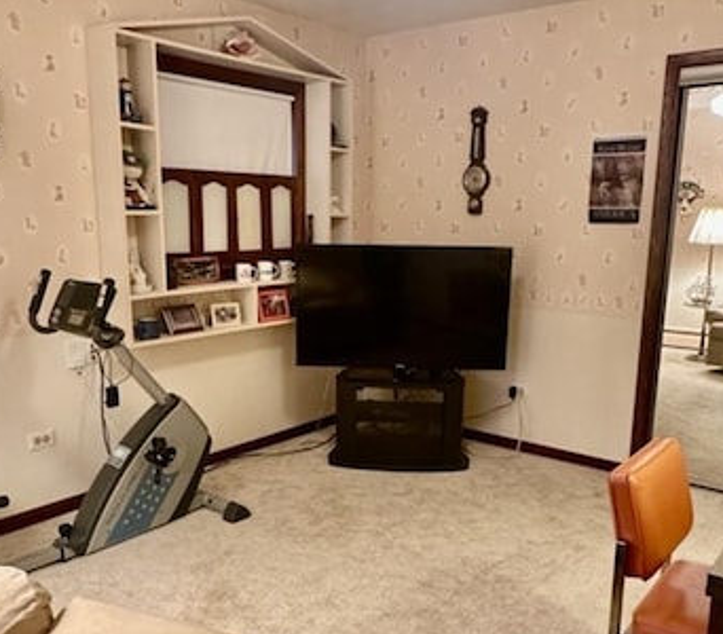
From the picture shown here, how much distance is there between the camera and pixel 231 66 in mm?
3903

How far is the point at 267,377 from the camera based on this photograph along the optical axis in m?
4.42

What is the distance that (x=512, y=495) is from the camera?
3.70 m

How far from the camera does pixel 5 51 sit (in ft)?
9.95

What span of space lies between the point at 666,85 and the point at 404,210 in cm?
167

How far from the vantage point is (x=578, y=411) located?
13.7ft

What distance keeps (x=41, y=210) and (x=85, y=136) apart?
400mm

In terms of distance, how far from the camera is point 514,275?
4.35 m

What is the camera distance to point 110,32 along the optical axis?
3.22 metres

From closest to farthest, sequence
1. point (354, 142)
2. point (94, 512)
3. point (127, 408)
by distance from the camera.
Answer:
1. point (94, 512)
2. point (127, 408)
3. point (354, 142)

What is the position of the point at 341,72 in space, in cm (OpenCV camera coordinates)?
(-12, -144, 446)

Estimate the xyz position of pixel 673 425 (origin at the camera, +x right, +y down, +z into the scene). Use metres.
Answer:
(1.66, 0.59, 3.88)

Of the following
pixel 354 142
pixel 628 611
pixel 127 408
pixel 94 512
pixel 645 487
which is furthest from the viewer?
pixel 354 142

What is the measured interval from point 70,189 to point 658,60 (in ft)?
9.48

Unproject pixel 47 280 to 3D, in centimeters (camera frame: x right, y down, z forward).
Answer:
(-132, -15, 308)

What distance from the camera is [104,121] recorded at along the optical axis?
329 centimetres

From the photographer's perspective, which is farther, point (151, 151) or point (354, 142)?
point (354, 142)

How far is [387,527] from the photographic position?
10.8 ft

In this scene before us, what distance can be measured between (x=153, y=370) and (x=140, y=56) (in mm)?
1499

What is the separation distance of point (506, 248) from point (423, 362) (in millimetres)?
772

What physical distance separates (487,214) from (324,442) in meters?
1.71
